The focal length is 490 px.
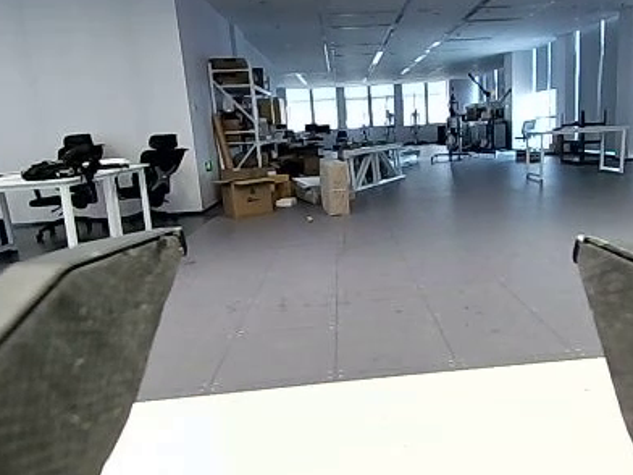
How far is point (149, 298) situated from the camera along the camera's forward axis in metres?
0.096

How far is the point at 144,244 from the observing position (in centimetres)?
9.2

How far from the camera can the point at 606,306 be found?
0.079 meters

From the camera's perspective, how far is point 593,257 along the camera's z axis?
0.275ft

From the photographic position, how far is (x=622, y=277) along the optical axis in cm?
7.4

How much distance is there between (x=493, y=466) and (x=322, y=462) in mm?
118

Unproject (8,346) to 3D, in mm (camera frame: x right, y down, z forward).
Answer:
(-36, 13, 64)

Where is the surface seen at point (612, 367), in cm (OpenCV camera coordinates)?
(5.2, 2.3, 8.0)

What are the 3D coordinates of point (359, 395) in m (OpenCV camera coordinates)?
(0.037, 0.135, 0.422)

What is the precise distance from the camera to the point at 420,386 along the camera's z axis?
0.417 m

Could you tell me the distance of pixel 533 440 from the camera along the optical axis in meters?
0.337

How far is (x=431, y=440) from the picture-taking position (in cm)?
35.1

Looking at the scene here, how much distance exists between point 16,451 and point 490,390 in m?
0.392

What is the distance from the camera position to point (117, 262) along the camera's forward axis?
8.3cm
